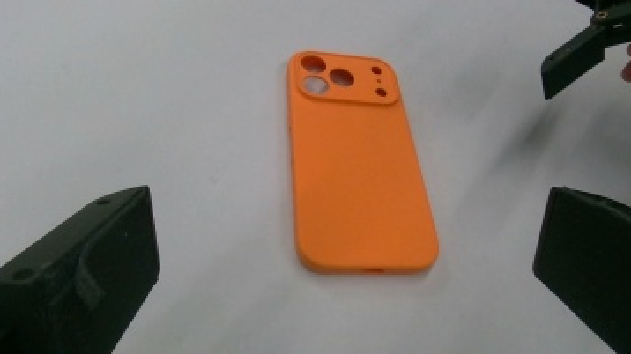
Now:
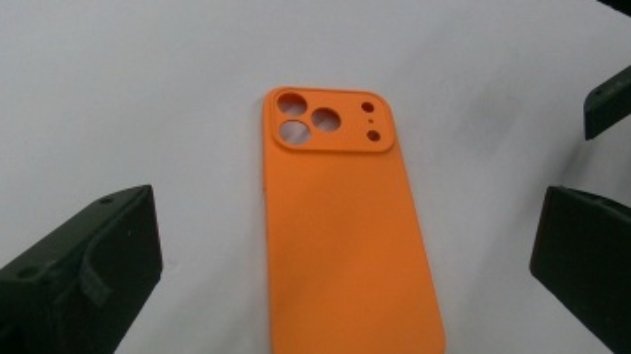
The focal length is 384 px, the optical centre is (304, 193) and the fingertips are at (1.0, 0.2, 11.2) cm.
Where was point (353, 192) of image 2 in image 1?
[364, 133]
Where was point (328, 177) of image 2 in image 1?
[344, 120]
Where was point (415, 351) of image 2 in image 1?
[414, 252]
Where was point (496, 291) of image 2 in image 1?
[479, 215]
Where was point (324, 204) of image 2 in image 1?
[340, 140]
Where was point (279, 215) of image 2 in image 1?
[304, 147]
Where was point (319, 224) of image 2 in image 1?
[337, 155]
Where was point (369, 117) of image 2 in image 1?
[377, 77]
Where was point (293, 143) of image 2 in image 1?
[315, 93]
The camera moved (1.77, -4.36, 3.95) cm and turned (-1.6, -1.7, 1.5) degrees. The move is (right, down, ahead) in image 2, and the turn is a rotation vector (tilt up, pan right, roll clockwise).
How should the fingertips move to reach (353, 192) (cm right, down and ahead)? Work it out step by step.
In image 1: (364, 133)
Lens distortion: small
Without the rotation = (364, 133) rotated by (1.6, 1.7, -1.5) degrees = (374, 120)
Disparity in y = 120 - 192 = -72 px
Pixels from centre = 120 - 193 = -73 px
Depth = (focal length * move down - pixels from centre * move ahead) / disparity = (384 * (-4.36) - (-73) * 3.95) / (-72) = (-1674.24 - (-288.35)) / (-72) = -1385.89 / (-72) = 19.2 cm
Right of the camera = (x - centre x) * depth / focal length = (353 - 304) * 19.2 / 384 = 2.4 cm
Down from the camera = (y - centre y) * depth / focal length = (192 - 193) * 19.2 / 384 = 0.0 cm
From the fingertips = (right, down, depth) - fingertips = (2.4, 0.0, 19.2) - (1.0, 0.2, 11.2) = (1.4, -0.2, 8.0) cm
Between the fingers? no
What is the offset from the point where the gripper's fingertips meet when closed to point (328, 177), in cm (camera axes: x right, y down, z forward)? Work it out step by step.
In image 1: (344, 120)
Lens distortion: small
Without the rotation = (344, 120) rotated by (1.6, 1.7, -1.5) degrees = (354, 107)
Disparity in y = 107 - 177 = -70 px
Pixels from centre = 107 - 193 = -86 px
Depth = (focal length * move down - pixels from centre * move ahead) / disparity = (384 * (-4.36) - (-86) * 3.95) / (-70) = (-1674.24 - (-339.7)) / (-70) = -1334.54 / (-70) = 19.1 cm
Right of the camera = (x - centre x) * depth / focal length = (328 - 304) * 19.1 / 384 = 1.2 cm
Down from the camera = (y - centre y) * depth / focal length = (177 - 193) * 19.1 / 384 = -0.8 cm
From the fingertips = (right, down, depth) - fingertips = (1.2, -0.8, 19.1) - (1.0, 0.2, 11.2) = (0.2, -1.0, 7.9) cm
Between the fingers? no
